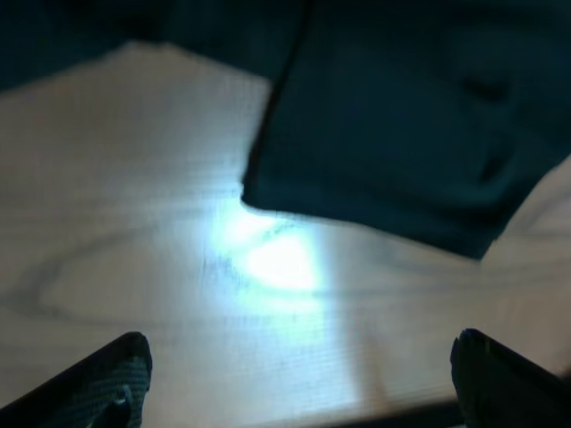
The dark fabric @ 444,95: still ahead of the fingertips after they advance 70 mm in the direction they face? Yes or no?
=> yes
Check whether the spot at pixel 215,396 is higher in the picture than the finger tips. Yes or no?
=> No.
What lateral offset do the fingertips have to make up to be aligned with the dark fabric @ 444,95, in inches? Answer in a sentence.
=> For the fingers to line up with the dark fabric @ 444,95, the hand should shift 2.9 in right.
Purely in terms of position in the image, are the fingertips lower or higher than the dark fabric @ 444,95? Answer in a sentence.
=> In the image, the fingertips appear lower than the dark fabric @ 444,95.
